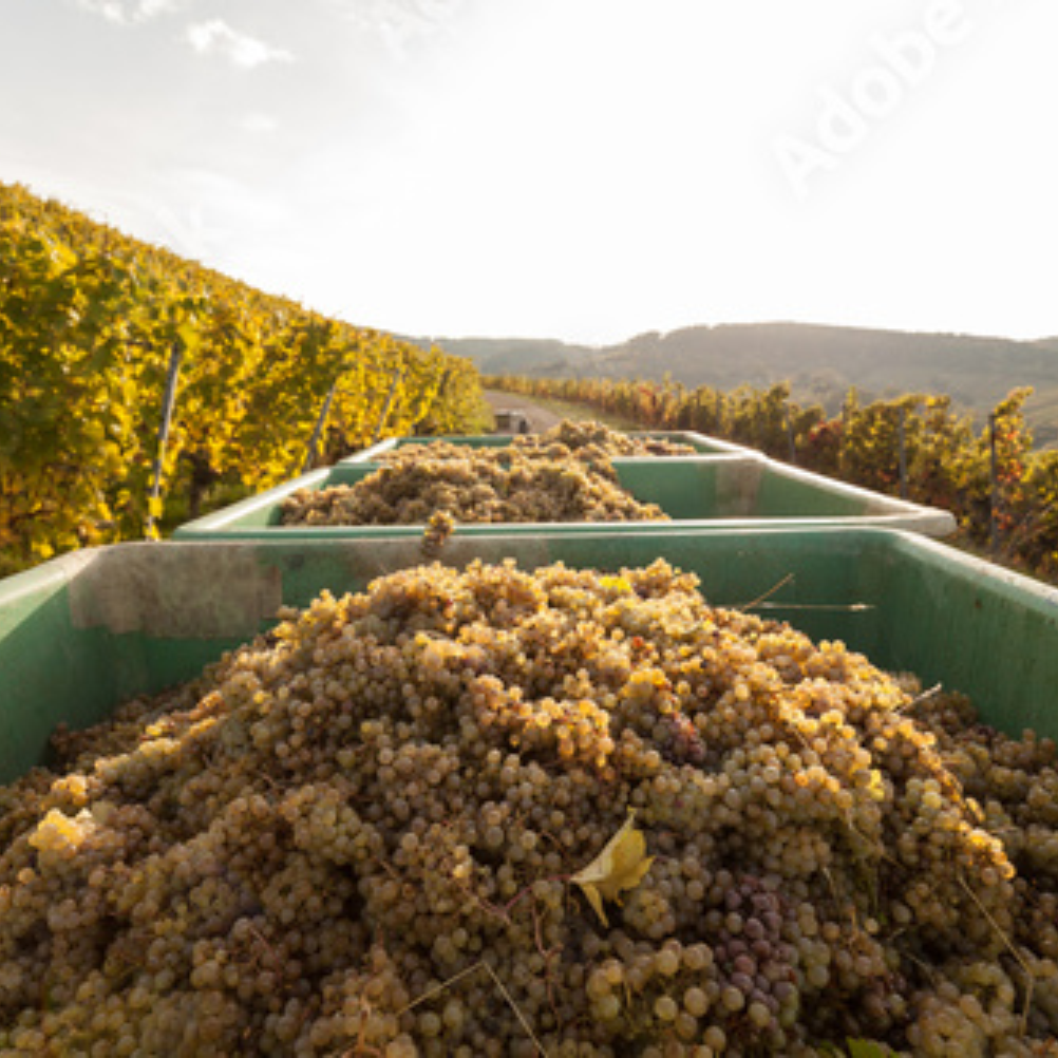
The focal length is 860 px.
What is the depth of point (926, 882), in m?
0.538
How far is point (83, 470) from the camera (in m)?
1.281
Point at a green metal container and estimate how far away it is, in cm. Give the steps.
Position in the image: (650, 483)
Endpoints: (175, 533), (948, 514)
Size in the image = sqrt((948 - 175)**2 + (533 - 514)**2) = 773 px
True size ~ 125.0 cm
Distance = focal length * true size / size in the image = 860 * 125.0 / 773 = 139.1 cm
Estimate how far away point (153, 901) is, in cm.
52.6
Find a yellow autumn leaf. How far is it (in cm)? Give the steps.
Position in the image: (616, 866)
Endpoints: (593, 907), (635, 812)
Size in the image = sqrt((635 - 593)**2 + (907 - 812)**2) = 104 px
True size ~ 6.2 cm
Distance = focal length * true size / size in the image = 860 * 6.2 / 104 = 51.3 cm
